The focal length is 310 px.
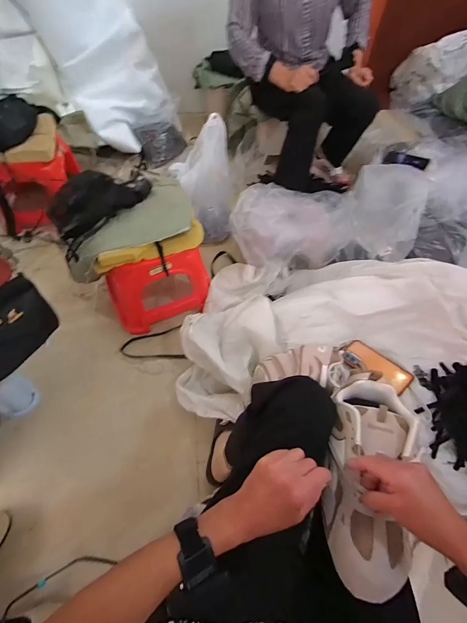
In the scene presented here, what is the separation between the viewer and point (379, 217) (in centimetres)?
115.2

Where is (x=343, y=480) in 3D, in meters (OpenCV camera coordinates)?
(0.146, 0.226, 0.415)

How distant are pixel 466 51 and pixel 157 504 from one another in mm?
2529

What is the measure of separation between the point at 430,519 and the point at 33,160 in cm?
132.5

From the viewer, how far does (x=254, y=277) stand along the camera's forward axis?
1023mm

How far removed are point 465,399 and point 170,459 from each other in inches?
28.10

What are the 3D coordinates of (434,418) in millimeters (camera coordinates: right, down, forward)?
(456, 244, 706)

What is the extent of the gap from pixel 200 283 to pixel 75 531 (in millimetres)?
688

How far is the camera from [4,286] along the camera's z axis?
63.4cm

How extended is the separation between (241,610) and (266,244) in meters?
0.85

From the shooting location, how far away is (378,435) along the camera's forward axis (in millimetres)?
424

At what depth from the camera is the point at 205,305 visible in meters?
0.99

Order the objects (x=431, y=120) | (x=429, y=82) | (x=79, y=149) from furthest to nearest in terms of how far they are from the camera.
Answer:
1. (x=429, y=82)
2. (x=431, y=120)
3. (x=79, y=149)

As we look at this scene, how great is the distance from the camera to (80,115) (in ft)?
4.24

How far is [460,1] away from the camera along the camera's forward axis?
1710 mm

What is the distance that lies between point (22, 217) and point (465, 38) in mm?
2400

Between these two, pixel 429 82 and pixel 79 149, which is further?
pixel 429 82

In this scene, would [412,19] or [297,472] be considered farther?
[412,19]

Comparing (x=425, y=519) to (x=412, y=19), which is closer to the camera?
(x=425, y=519)

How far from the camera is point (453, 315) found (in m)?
0.73

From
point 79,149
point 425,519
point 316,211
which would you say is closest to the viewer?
point 425,519

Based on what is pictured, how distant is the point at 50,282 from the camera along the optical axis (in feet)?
3.63

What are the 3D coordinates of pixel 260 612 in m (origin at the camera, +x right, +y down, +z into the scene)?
(0.034, 0.370, 0.384)
